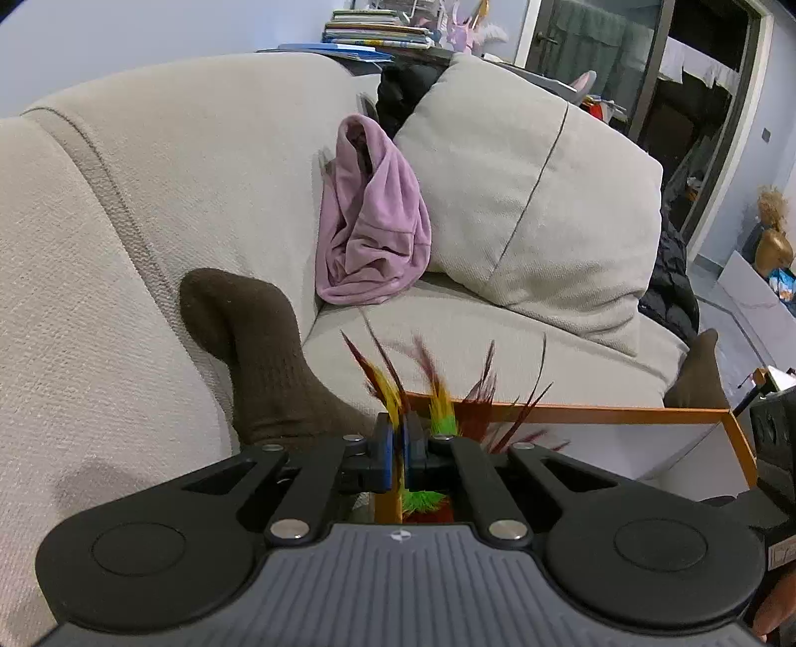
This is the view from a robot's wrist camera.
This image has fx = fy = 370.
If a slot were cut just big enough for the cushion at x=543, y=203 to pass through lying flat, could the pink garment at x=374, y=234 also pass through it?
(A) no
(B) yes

(B) yes

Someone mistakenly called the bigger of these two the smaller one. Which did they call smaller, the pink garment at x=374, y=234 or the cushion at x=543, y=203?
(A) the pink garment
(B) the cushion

(B) the cushion

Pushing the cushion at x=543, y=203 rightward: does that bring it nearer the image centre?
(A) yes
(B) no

(B) no

